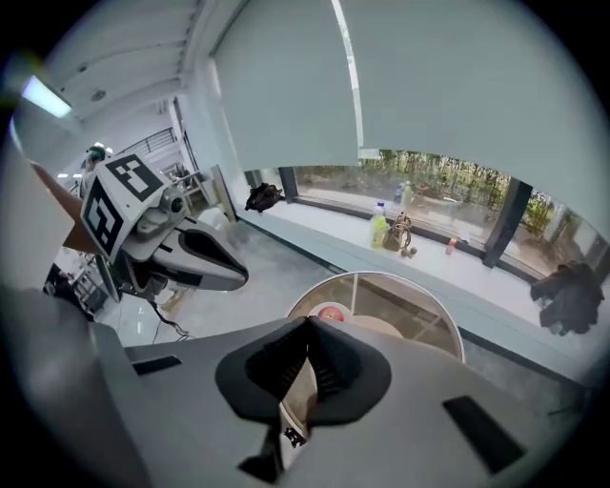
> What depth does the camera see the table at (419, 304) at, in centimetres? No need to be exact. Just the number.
46
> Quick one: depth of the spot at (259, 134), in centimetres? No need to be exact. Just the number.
129
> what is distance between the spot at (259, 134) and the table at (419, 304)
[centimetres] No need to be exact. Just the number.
189
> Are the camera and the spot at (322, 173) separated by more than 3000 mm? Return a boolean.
false
